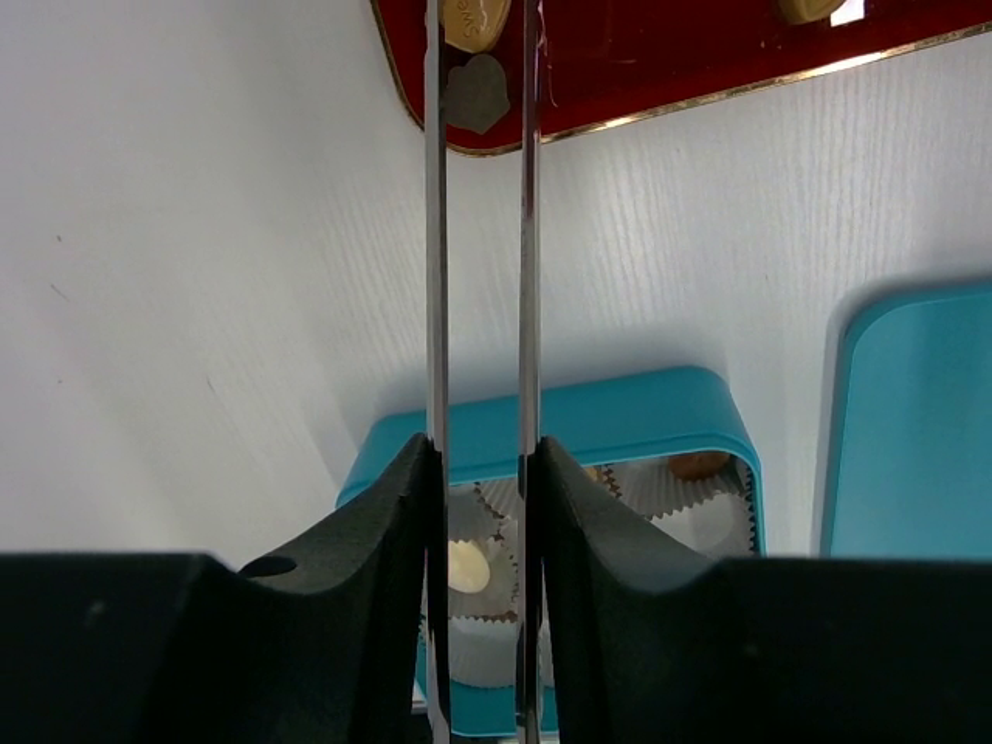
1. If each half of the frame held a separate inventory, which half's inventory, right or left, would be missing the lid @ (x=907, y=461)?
left
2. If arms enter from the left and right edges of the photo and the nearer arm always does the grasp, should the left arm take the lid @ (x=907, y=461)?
no
